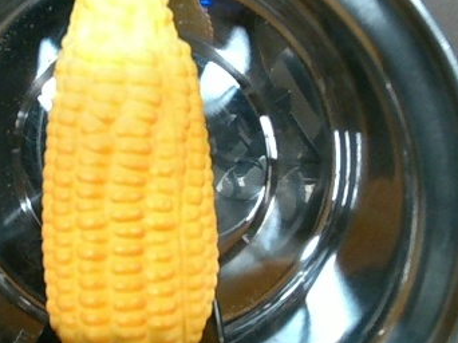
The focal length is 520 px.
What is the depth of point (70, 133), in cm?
12.4
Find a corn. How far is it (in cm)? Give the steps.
Pixel: (129, 188)
Opposite edges: (43, 184), (212, 184)
Span in the image = 212 - 43 = 169 px
Actual span ≈ 4.3 cm
Distance from the camera = focal length × actual span / span in the image = 520 × 4.3 / 169 = 13.2 cm
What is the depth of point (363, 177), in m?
0.198
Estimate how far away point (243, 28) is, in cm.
20.7
